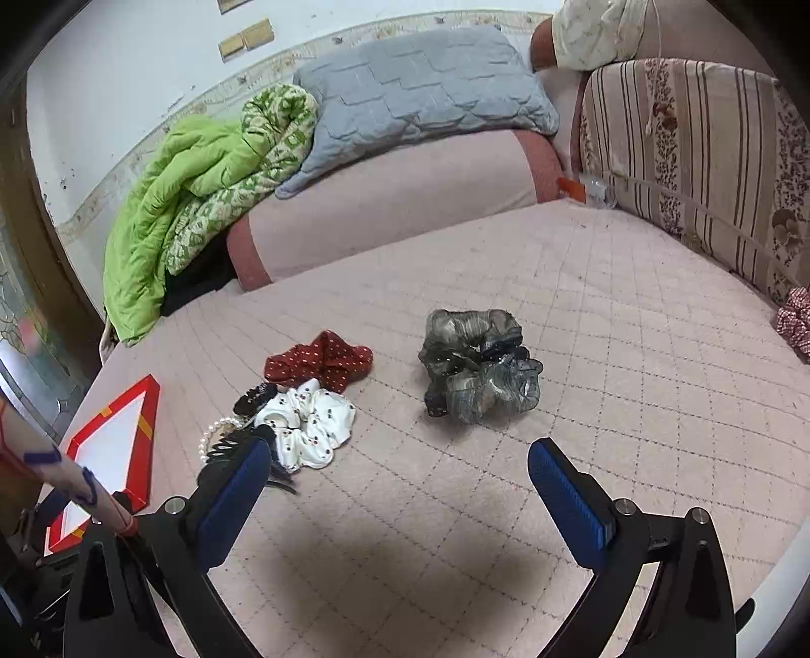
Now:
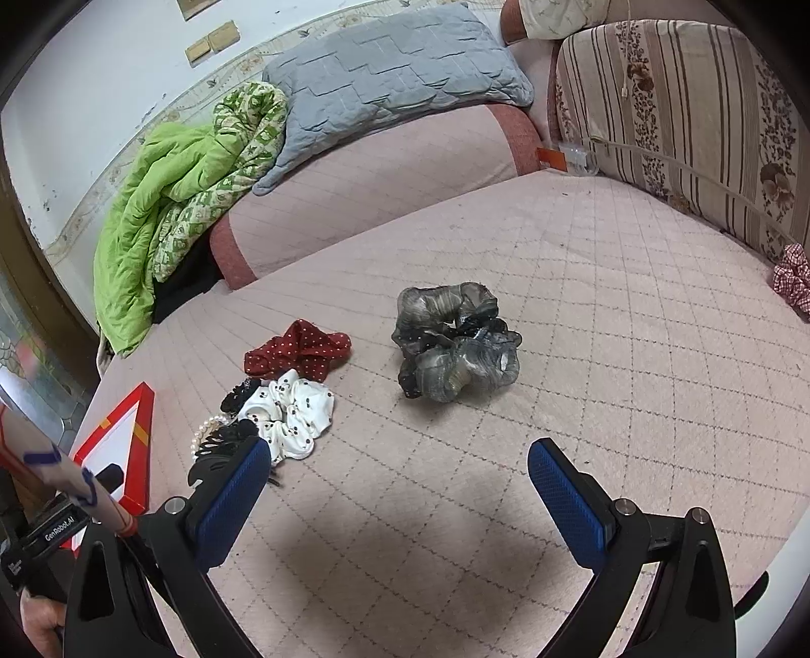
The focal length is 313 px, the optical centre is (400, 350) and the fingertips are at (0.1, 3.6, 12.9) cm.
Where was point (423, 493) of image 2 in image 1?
[443, 509]
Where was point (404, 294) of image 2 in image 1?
[433, 315]
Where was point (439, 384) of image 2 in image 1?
[468, 407]
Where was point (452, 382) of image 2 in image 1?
[479, 405]
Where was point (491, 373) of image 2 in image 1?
[516, 398]
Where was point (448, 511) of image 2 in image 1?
[467, 527]
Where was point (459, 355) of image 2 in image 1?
[487, 379]
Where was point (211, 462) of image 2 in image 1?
[223, 465]
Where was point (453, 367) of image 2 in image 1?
[482, 390]
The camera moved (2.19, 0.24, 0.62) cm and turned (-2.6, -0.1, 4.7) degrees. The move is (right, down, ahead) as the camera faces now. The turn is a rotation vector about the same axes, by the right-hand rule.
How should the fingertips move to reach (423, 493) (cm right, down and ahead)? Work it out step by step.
Same point in image 1: (443, 509)
Lens distortion: too large to triangulate
Depth by eye ≈ 18.5 cm
Right of the camera ≈ 1.5 cm
Down from the camera ≈ 9.1 cm
From the fingertips = (right, down, depth) − fingertips = (1.5, 9.1, 18.5) − (0.1, 3.6, 12.9) = (1.4, 5.5, 5.6) cm
If I closed now, would that point be between the fingertips? no
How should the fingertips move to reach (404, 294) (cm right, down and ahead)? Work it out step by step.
Same point in image 1: (433, 315)
Lens distortion: small
Corrected for the turn = (433, 315) rotated by (2.6, 0.1, -4.7) degrees = (430, 298)
Shift in x = 430 − 404 = 26 px
Pixels from centre = 430 − 400 = 30 px
Depth = (focal length × move right − pixels from centre × move ahead) / shift = (313 × 2.19 − 30 × 0.62) / 26 = (685.47 − 18.6) / 26 = 666.87 / 26 = 25.6 cm
Right of the camera = (x − centre x) × depth / focal length = (404 − 400) × 25.6 / 313 = 0.3 cm
Down from the camera = (y − centre y) × depth / focal length = (294 − 350) × 25.6 / 313 = -4.6 cm
From the fingertips = (right, down, depth) − fingertips = (0.3, -4.6, 25.6) − (0.1, 3.6, 12.9) = (0.2, -8.2, 12.7) cm
If I closed now, would that point be between the fingertips? no
